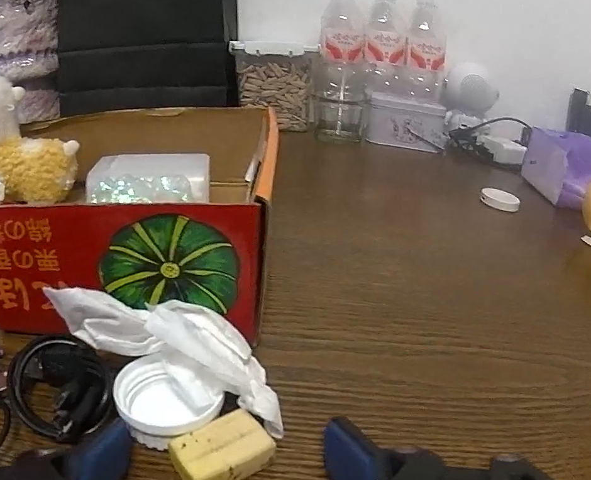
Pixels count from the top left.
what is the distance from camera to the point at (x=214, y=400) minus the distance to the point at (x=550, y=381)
-50 mm
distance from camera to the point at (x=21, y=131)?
371 mm
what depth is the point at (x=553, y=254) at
347 mm
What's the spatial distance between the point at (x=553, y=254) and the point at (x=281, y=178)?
254 mm
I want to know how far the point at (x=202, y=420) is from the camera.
149 mm
